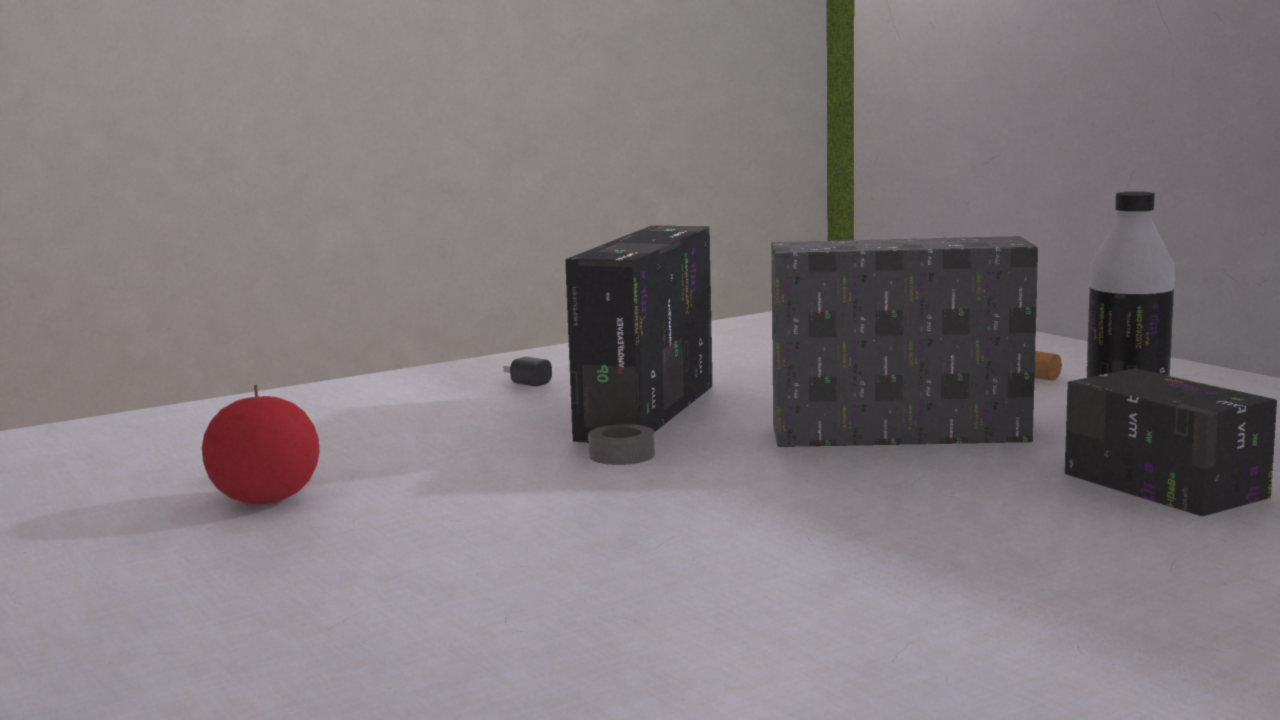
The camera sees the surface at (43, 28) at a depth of 321cm.
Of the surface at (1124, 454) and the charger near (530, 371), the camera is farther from the charger near (530, 371).
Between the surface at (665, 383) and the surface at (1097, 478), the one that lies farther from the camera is the surface at (665, 383).
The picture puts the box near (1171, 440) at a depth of 102cm.
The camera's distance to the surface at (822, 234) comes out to 475cm.
